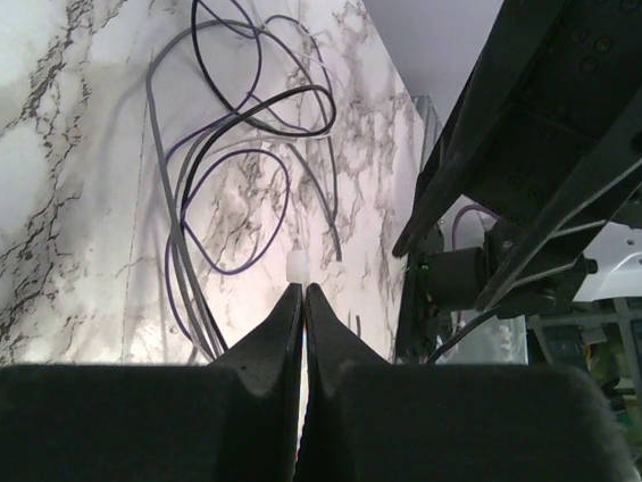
1. Is the surface at column 405, row 72 nearer the camera than the surface at column 213, row 41, or is it the reverse?
The surface at column 213, row 41 is the nearer one.
2. Depth estimate for the surface at column 334, row 167, please.
34.8 cm, roughly.
3. Relative to the camera, is the surface at column 14, row 268 farther off than the surface at column 445, row 205?
No.
